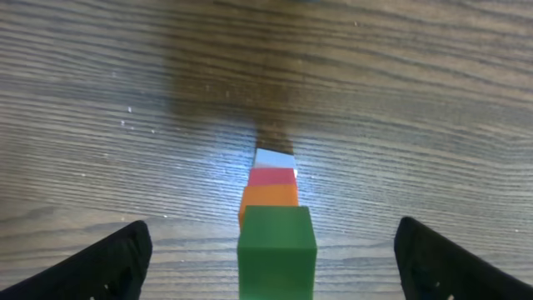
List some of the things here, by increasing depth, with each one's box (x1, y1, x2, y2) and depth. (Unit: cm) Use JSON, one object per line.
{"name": "green block", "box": [237, 206, 317, 300], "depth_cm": 8.9}
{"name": "orange block", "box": [239, 184, 298, 228], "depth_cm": 12.7}
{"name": "pink block", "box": [247, 168, 296, 186], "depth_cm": 14.7}
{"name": "light blue block", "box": [253, 148, 297, 176], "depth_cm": 17.1}

